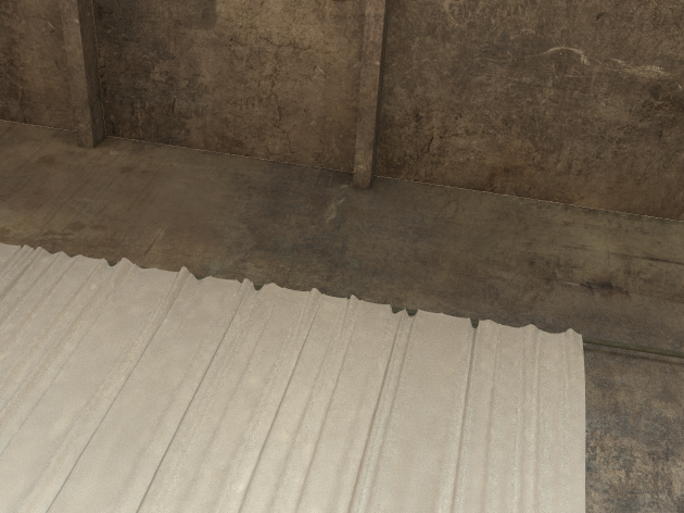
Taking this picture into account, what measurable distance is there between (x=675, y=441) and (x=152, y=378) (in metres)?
4.22

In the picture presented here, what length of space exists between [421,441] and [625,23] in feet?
17.0

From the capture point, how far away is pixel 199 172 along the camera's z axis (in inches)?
435

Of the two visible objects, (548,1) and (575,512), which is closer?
(575,512)

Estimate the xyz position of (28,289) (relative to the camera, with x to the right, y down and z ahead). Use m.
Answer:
(-2.72, 0.30, 8.48)

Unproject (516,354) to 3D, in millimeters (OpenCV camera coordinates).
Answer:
(1493, 832, 8127)

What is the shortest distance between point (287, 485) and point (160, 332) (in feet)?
6.92

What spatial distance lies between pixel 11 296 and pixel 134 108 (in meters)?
3.72

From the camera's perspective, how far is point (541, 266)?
976cm

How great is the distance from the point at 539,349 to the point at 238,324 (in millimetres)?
2609

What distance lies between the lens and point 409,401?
748cm

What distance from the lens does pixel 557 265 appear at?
9.80 m

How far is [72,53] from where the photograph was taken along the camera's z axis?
35.7 feet

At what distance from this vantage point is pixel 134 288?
8613 mm

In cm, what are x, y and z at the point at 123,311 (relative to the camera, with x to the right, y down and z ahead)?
(-187, 48, 829)

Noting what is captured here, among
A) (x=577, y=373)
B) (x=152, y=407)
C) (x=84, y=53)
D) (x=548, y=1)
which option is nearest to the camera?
(x=152, y=407)

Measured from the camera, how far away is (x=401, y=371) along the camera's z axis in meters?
7.80

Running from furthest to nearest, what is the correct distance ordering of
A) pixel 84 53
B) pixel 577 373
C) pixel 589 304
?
pixel 84 53 > pixel 589 304 > pixel 577 373

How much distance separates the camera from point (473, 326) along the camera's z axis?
8746 millimetres

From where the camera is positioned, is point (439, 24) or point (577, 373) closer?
point (577, 373)

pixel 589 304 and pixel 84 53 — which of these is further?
pixel 84 53

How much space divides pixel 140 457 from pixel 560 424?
3.21 m

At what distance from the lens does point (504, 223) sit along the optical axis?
34.5 feet
